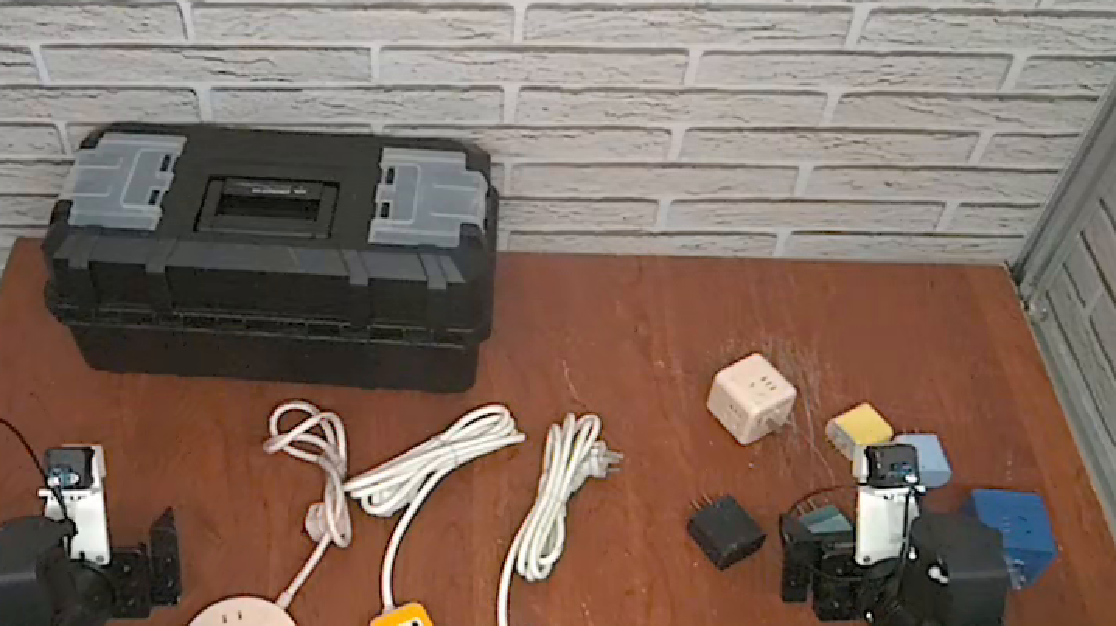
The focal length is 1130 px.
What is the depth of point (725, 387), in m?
1.069
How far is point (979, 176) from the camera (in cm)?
118.4
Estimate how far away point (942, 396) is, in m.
1.125
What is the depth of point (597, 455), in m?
1.045
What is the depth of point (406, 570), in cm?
99.5
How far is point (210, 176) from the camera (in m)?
1.058
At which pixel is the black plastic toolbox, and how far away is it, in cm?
(258, 258), 100.0 cm
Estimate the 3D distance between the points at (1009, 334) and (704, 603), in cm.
48.9
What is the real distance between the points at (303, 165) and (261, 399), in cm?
23.3
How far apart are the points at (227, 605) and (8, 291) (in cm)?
49.0
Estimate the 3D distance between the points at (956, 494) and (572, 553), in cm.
36.8
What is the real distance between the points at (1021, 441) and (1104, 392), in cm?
13.6
